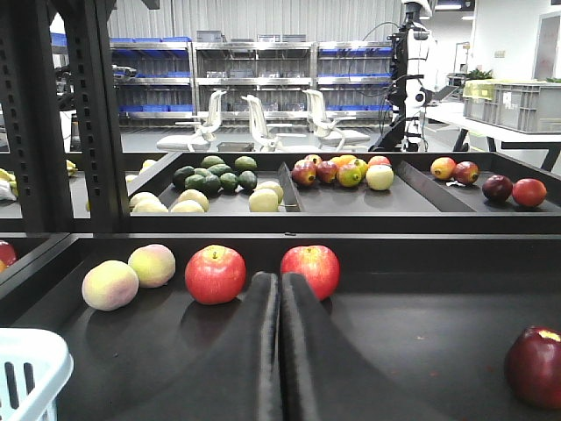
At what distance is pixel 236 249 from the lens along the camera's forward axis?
0.808m

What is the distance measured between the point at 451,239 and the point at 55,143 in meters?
0.768

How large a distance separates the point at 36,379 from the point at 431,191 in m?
1.096

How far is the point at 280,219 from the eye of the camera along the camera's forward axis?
907 millimetres

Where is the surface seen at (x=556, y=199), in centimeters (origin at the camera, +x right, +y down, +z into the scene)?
(75.9, 0.8, 119.1)

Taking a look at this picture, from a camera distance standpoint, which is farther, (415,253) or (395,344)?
(415,253)

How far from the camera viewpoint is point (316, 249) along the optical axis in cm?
71.9

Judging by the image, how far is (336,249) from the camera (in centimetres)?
80.5

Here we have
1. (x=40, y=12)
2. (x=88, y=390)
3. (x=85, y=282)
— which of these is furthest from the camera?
(x=40, y=12)

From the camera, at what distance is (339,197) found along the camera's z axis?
1.270 m

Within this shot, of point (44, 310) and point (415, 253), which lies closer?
point (44, 310)

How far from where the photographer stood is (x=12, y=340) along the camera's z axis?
368 mm

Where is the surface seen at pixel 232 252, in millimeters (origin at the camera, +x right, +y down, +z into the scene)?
(-74, 92, 719)

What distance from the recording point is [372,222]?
0.905 m

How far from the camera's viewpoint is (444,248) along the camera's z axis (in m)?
0.801

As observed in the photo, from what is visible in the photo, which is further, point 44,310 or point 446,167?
point 446,167

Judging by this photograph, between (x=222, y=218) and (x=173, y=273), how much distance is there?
0.173 meters

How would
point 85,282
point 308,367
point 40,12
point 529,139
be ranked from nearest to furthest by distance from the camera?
point 308,367 < point 85,282 < point 40,12 < point 529,139

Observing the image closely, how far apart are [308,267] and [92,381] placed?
1.086 feet

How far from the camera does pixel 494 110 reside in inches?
88.87

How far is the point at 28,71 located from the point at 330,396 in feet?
2.925

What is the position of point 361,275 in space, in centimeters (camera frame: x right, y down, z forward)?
(15.6, 14.7, 80.8)

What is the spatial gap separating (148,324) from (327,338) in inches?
24.83
